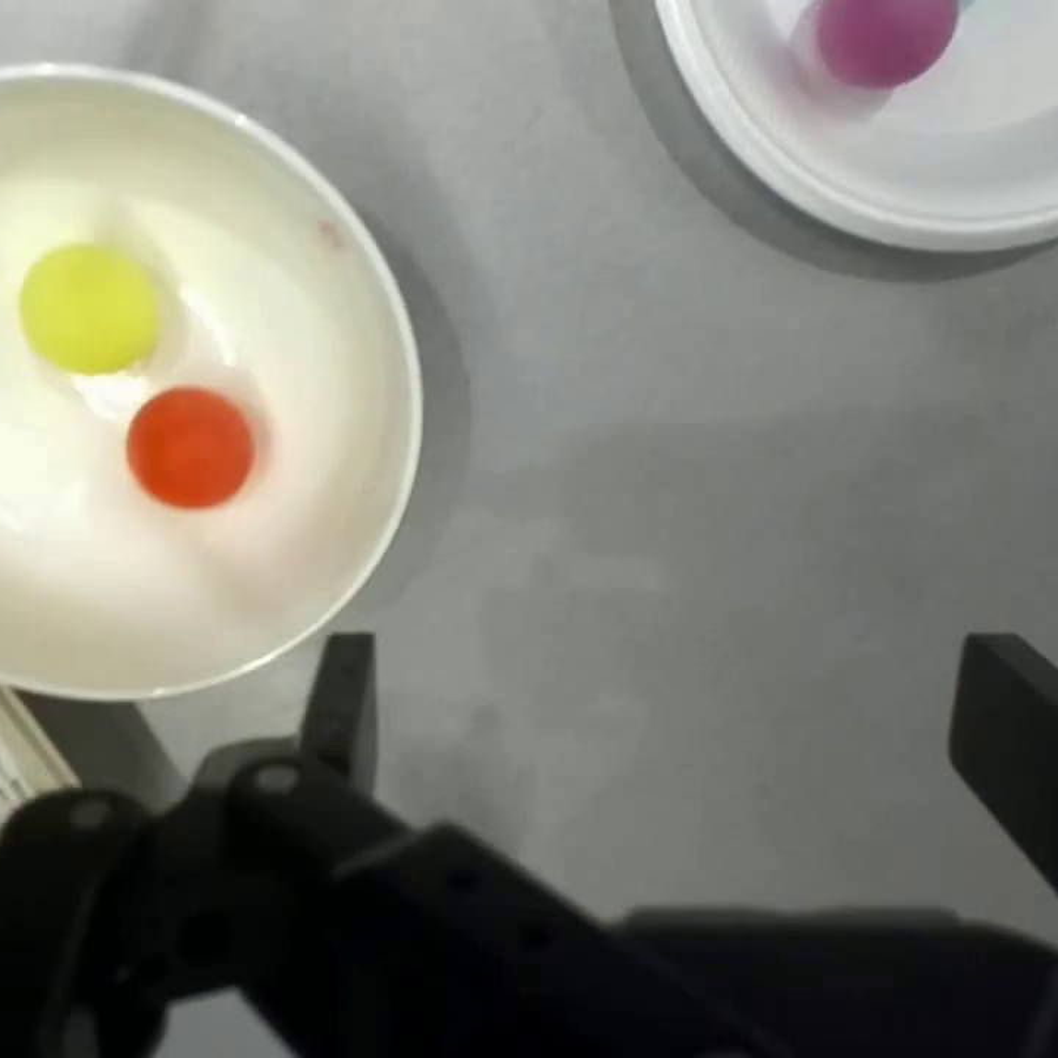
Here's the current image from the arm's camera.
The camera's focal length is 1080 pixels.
### I'm about to grab the yellow ball at column 91, row 307. How wide is it? Round it. Spell it out.
Four centimetres.

### Edge to edge, how wide is the red ball at column 190, row 448? Round it. Spell it out.
Four centimetres.

### Could you tell me how far apart the yellow ball at column 91, row 307 and the plate at column 916, row 228 really are? Round it. Spell it out.
Twenty-six centimetres.

